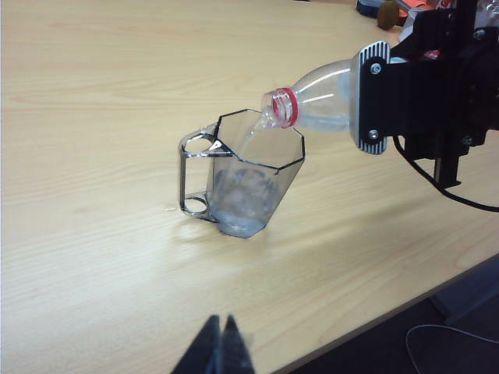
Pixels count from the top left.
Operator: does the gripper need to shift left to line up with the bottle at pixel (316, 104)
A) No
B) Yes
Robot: A
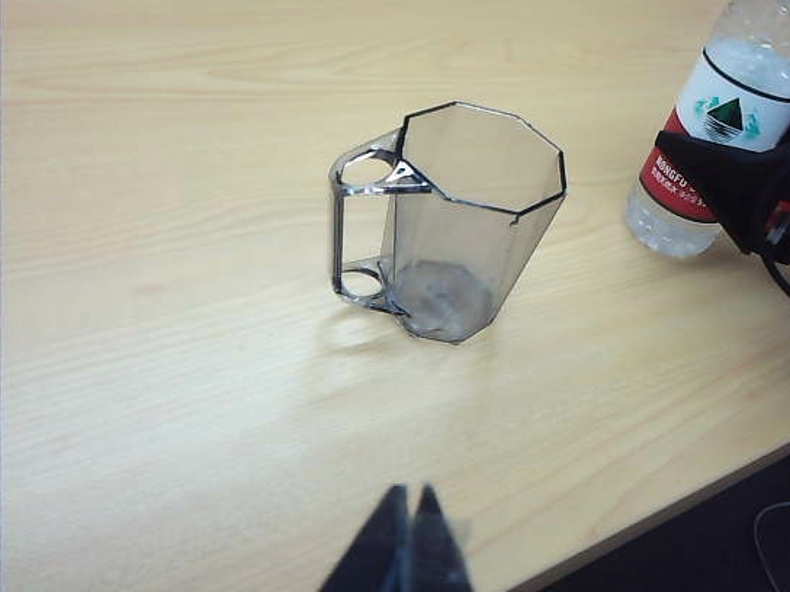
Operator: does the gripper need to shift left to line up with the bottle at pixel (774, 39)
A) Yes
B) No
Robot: B
